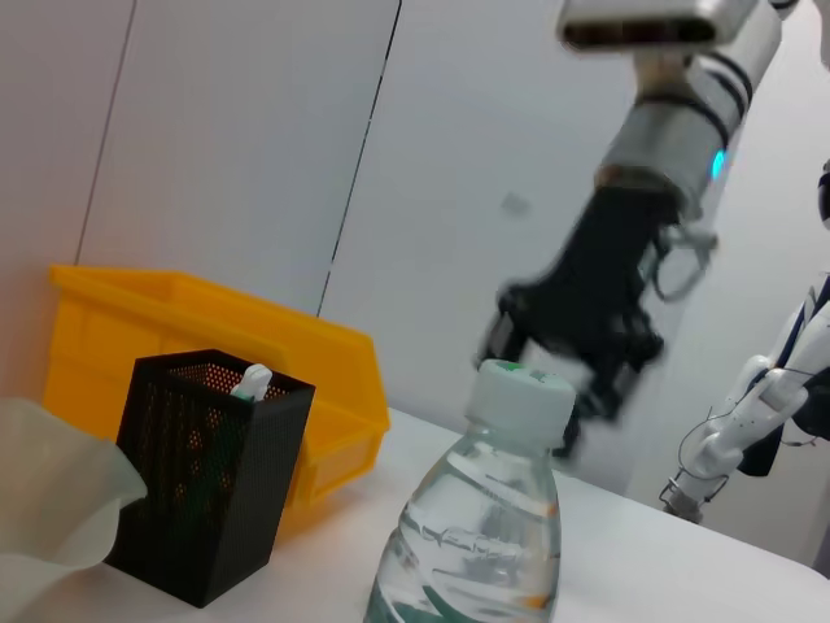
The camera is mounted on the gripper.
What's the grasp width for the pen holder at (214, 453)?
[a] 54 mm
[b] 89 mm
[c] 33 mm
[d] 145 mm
[b] 89 mm
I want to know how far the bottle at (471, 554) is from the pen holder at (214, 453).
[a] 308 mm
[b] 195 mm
[b] 195 mm
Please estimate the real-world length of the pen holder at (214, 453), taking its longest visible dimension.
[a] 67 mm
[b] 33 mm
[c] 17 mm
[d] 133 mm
[d] 133 mm
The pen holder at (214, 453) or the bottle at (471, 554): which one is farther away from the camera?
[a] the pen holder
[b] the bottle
[a] the pen holder
